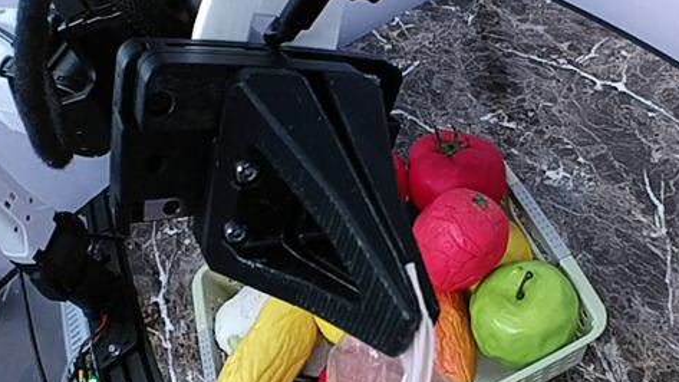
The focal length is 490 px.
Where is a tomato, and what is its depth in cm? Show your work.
Pixel: (447, 161)
Edges: (409, 172), (503, 163)
Apparent size = sqrt((503 - 409)^2 + (172 - 163)^2) = 94 px
True size ≈ 7.3 cm
Depth = focal length * true size / apparent size = 490 * 7.3 / 94 = 38.1 cm
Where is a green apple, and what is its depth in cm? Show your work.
Pixel: (524, 309)
Edges: (474, 336), (571, 287)
Apparent size = sqrt((571 - 474)^2 + (336 - 287)^2) = 109 px
True size ≈ 7.4 cm
Depth = focal length * true size / apparent size = 490 * 7.4 / 109 = 33.3 cm
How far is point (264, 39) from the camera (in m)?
0.145
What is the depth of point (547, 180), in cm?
48.8
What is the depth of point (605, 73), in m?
0.553
